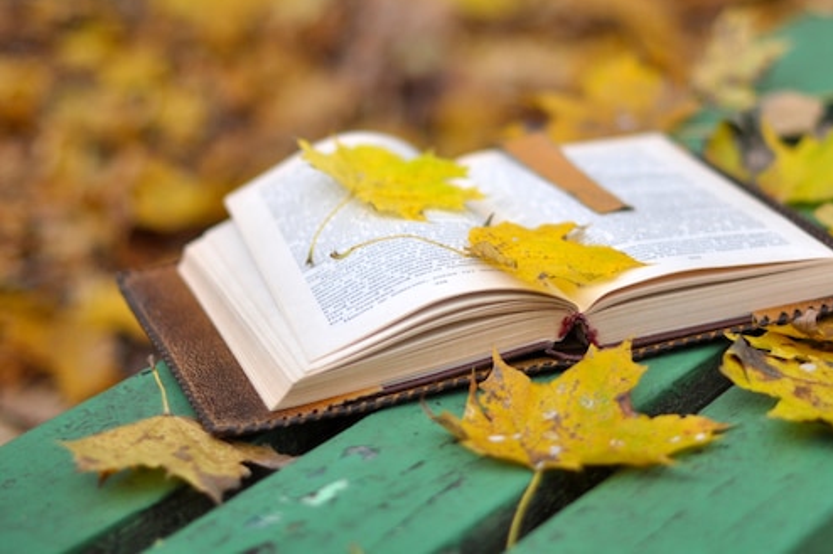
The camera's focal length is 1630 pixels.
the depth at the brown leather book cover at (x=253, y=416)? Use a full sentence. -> The z-distance from the camera to the brown leather book cover at (x=253, y=416) is 0.549 m.
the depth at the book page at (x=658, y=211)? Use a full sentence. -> The z-distance from the camera to the book page at (x=658, y=211) is 0.629 m.
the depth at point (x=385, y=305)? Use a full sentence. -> The z-distance from the camera to point (x=385, y=305) is 0.550 m.
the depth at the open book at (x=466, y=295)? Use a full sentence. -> The z-distance from the camera to the open book at (x=466, y=295) is 0.554 m.
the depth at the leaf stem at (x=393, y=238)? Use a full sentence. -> The z-distance from the camera to the leaf stem at (x=393, y=238) is 0.586 m.
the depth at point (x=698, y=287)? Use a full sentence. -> The z-distance from the camera to point (x=698, y=287) is 0.582 m.
